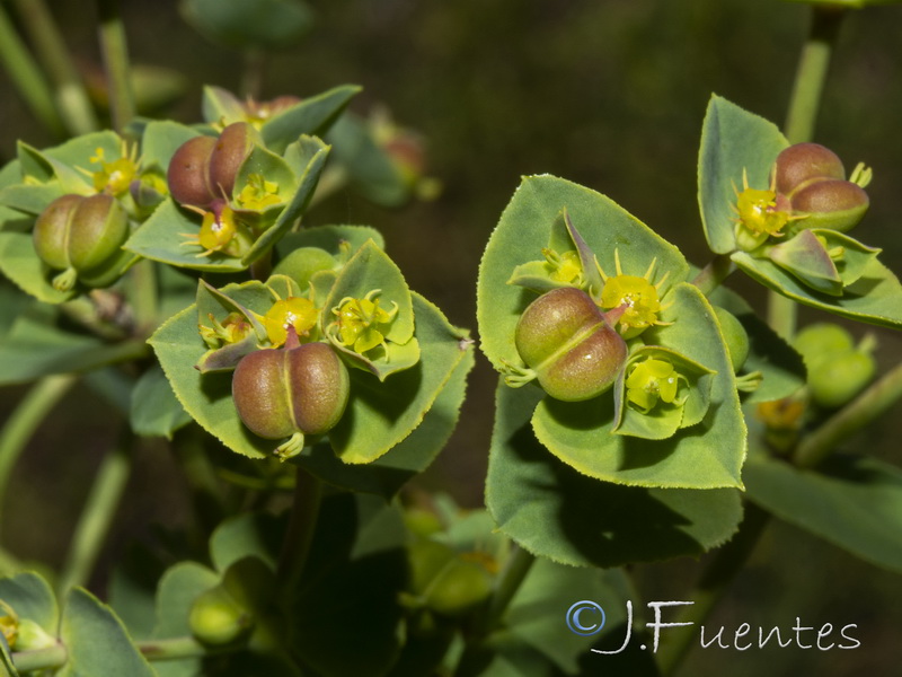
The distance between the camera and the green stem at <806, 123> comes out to 7.4 centimetres.
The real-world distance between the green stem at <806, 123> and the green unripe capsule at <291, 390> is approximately 3.3 centimetres.
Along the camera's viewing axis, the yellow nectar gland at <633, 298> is 5.5 centimetres out.
